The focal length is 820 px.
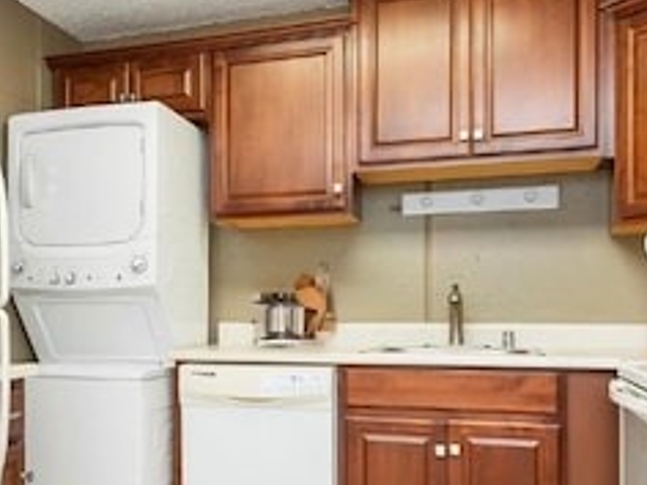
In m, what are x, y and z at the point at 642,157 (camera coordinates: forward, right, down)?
(3.12, 1.09, -0.29)

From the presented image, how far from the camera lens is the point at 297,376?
3051 mm

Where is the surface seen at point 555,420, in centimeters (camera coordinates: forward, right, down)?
(290, 76, 61)

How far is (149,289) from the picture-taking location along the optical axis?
3170 mm

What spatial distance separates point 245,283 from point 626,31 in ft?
5.98

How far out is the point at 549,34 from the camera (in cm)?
327

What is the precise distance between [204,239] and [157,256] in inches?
21.3

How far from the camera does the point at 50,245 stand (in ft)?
10.6

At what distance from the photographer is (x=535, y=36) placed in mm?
3277

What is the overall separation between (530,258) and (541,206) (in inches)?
8.5

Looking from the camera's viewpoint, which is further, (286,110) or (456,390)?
(286,110)

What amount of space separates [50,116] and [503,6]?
5.97 ft

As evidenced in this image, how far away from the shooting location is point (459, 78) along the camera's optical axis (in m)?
3.33

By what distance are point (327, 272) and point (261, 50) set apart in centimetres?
101

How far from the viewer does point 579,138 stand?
324cm

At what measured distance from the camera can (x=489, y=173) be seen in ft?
11.7

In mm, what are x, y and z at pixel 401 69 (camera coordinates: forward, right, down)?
(3383, 282, -673)

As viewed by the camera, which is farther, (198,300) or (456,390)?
(198,300)

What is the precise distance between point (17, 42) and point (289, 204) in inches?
55.1

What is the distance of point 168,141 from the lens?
3333 mm
